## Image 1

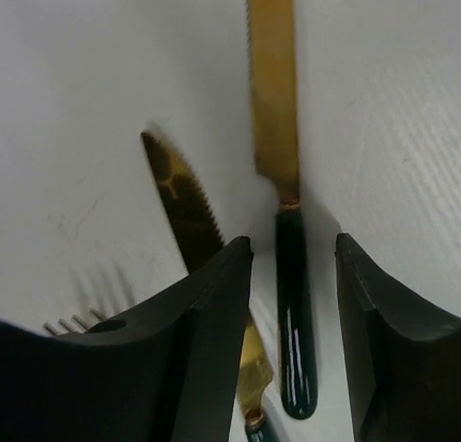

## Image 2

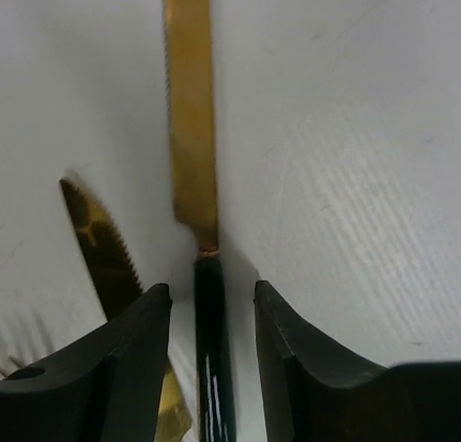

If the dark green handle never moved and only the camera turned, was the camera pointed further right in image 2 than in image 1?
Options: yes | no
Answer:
yes
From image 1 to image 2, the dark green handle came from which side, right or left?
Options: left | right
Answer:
right
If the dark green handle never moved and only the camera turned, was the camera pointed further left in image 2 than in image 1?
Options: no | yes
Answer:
no
